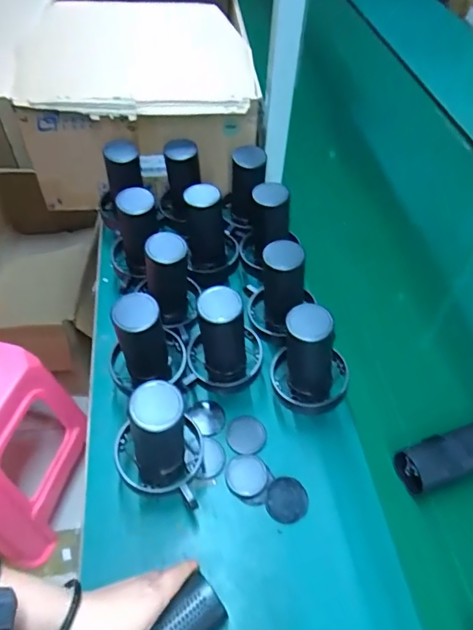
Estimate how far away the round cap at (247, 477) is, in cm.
55.6
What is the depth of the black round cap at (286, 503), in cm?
53.8
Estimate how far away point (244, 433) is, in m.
0.597
